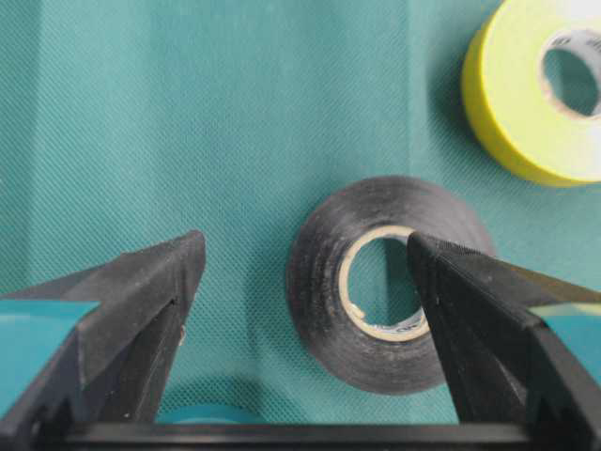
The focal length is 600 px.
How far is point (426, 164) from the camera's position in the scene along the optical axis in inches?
8.36

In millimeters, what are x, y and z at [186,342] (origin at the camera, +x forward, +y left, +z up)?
(199, 35, -40)

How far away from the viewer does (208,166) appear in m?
0.206

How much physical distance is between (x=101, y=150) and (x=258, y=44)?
6.6cm

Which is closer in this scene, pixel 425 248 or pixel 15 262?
pixel 425 248

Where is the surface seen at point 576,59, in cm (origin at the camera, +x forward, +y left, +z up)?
(22.1, -10.6, 6.0)

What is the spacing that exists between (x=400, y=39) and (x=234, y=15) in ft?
0.198

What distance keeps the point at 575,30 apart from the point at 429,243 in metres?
0.113

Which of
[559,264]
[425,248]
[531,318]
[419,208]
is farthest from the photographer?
[559,264]

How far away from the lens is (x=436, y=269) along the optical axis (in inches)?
5.47

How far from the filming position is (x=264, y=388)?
200mm

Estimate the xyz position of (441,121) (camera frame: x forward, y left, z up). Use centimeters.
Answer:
(21.4, -5.4, 3.6)

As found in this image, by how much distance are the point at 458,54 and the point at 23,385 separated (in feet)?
0.604

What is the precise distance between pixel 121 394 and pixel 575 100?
18.7 cm

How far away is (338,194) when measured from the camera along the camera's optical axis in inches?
7.51

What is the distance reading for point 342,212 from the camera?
19.0 centimetres

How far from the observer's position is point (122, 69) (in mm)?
206

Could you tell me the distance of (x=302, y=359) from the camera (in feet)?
0.664

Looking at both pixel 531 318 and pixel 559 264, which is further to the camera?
pixel 559 264

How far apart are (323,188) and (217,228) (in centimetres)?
3.9

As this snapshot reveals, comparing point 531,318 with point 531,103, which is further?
point 531,103

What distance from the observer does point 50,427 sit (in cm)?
8.9

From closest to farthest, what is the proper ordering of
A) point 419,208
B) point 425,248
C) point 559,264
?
point 425,248 → point 419,208 → point 559,264
